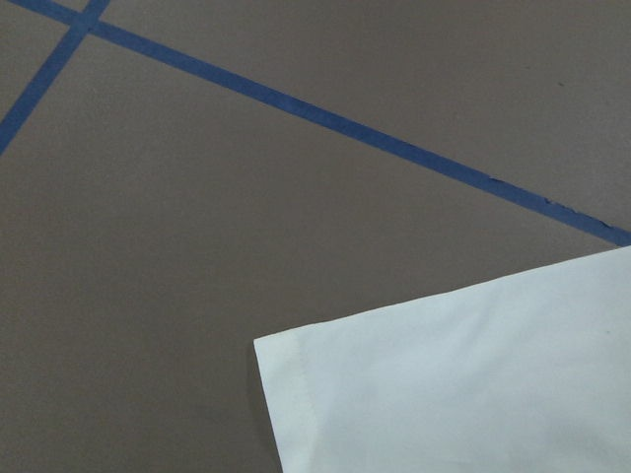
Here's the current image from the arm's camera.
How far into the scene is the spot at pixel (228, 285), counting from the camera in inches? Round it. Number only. 8
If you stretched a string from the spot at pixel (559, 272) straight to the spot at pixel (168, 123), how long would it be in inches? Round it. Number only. 8
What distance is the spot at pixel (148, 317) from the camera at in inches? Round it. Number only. 8
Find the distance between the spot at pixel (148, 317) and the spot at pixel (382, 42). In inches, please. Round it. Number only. 8
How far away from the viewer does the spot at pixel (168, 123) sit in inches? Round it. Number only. 9
